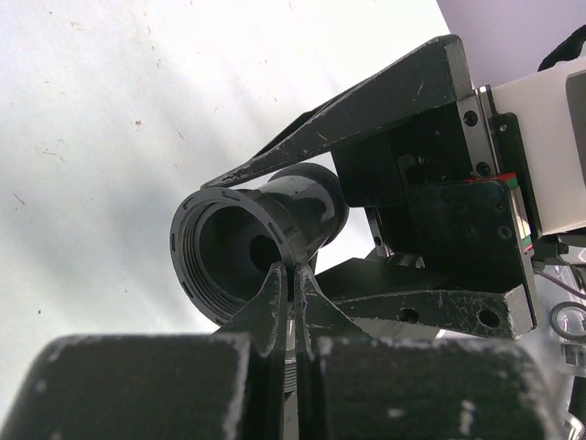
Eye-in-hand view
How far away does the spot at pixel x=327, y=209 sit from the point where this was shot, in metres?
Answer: 0.189m
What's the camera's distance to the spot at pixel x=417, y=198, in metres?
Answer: 0.163m
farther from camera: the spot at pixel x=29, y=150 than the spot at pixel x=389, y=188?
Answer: yes
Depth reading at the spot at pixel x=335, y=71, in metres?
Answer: 0.430m
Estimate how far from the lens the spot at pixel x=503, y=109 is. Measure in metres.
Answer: 0.136m
